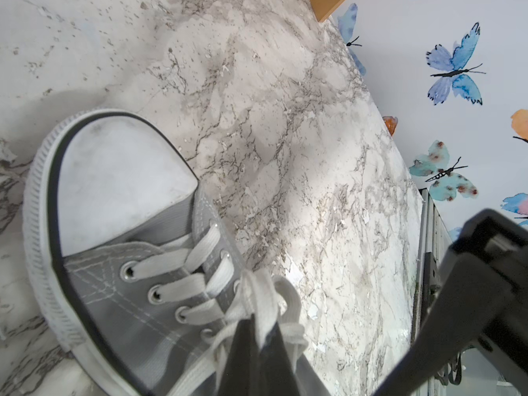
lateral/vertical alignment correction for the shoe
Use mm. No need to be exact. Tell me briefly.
It needs 51 millimeters to the left and 4 millimeters up.

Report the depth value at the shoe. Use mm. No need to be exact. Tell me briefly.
Roughly 115 millimeters from the viewpoint.

